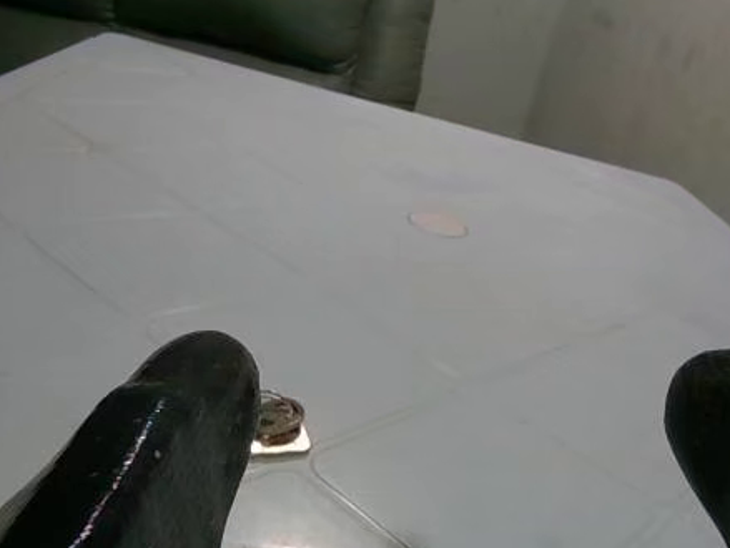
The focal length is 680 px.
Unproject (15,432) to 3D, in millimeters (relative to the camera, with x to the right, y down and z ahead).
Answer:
(-124, 57, 247)

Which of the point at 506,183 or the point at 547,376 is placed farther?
the point at 506,183

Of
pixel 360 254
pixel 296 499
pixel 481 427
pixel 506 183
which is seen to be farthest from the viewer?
pixel 506 183

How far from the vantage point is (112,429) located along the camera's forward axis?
7.0 cm

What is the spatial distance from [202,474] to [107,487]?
0.66 inches

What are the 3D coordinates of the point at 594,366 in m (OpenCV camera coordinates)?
(0.136, 0.055, 0.387)

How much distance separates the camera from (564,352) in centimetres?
39.3

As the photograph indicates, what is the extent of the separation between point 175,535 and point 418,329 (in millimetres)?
313

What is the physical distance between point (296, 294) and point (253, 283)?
0.082ft

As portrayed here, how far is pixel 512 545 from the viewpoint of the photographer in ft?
0.796

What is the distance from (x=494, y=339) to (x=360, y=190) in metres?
0.222

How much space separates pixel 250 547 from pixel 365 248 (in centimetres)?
26.9

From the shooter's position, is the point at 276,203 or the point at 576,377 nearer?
the point at 576,377

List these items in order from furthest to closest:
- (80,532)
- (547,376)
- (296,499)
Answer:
(547,376) → (296,499) → (80,532)

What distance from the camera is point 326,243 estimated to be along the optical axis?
45.5cm

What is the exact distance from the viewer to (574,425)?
0.324 metres

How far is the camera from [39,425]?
0.253m

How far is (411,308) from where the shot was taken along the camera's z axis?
40.2 centimetres

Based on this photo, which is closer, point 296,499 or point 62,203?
point 296,499

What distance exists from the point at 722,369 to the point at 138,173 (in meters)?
0.456

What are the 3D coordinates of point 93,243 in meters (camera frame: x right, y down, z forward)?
(-0.148, -0.016, 0.386)

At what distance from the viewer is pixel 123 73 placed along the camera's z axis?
2.555 feet

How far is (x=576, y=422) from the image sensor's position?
1.073ft
